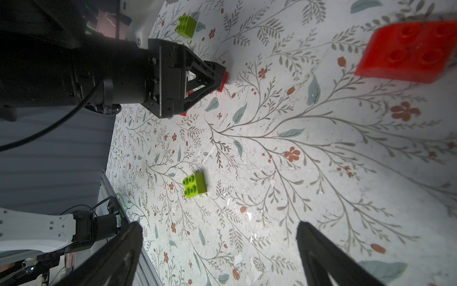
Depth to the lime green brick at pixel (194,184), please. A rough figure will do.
26 centimetres

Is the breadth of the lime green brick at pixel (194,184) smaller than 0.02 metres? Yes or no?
No

